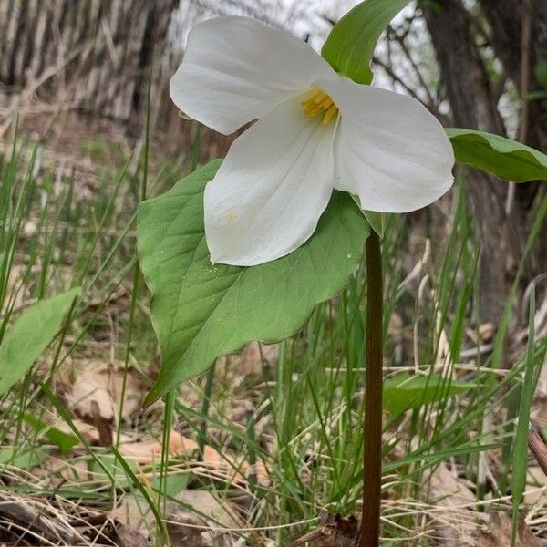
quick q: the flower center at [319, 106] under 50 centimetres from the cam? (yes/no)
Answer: Yes.
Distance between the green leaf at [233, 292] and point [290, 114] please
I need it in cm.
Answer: Around 5.9 centimetres.
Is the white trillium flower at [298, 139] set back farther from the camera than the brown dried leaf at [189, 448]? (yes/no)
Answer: No.
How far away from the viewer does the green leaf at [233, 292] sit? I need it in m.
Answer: Around 0.295 metres.
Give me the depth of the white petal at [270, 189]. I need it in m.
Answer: Around 0.305 metres.
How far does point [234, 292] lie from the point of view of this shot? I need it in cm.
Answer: Around 29.5 centimetres.
